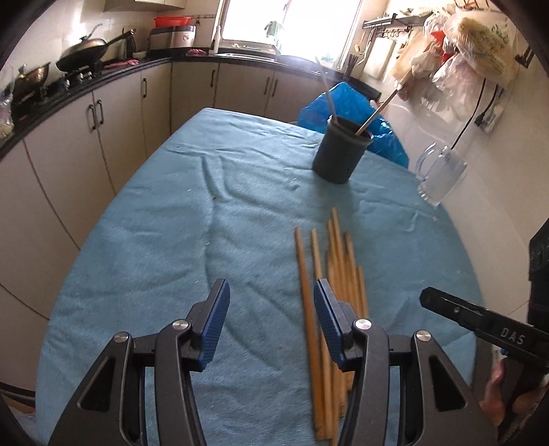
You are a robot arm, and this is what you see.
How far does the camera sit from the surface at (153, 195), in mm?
240
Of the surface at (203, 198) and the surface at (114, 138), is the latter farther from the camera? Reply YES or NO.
YES
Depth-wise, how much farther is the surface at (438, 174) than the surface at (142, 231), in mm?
194
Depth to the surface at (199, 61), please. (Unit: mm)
994
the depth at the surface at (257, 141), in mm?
385
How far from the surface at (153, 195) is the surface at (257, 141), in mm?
229
